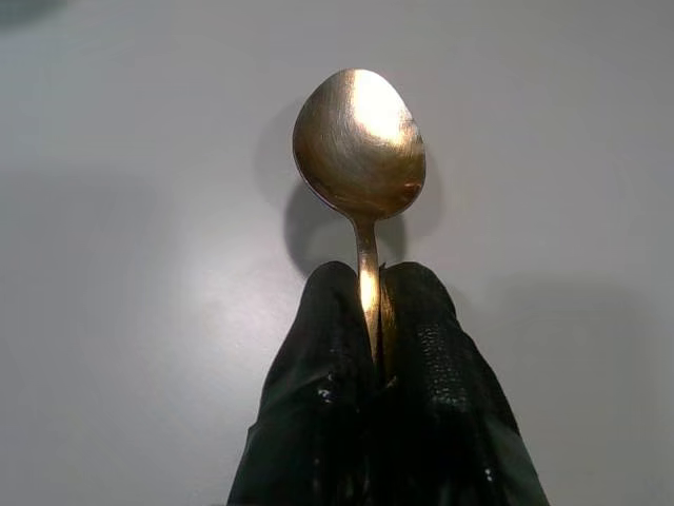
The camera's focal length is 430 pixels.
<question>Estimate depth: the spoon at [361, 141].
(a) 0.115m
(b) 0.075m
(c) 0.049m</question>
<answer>a</answer>
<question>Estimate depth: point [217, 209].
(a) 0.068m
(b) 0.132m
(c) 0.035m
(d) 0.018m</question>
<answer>b</answer>
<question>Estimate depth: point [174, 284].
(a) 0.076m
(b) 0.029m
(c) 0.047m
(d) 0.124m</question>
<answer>d</answer>
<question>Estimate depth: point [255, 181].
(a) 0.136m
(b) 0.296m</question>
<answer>a</answer>
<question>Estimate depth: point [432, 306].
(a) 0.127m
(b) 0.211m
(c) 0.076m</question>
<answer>c</answer>
